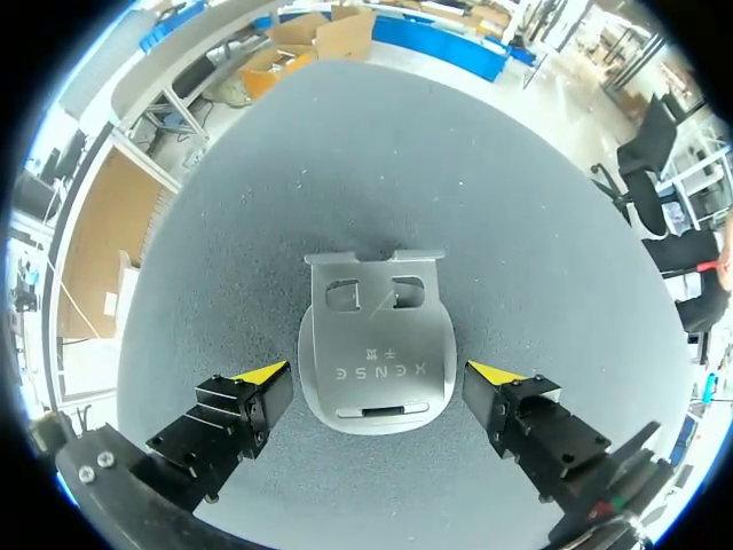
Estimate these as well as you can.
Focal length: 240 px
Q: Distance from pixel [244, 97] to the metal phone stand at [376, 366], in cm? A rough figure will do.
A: 159cm
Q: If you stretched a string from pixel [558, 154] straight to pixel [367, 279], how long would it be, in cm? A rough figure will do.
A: 22cm
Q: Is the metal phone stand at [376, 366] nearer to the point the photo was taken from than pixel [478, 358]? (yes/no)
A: yes
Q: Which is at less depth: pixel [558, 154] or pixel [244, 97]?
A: pixel [558, 154]
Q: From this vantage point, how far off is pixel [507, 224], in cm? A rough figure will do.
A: 14cm
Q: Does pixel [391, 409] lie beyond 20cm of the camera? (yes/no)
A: no
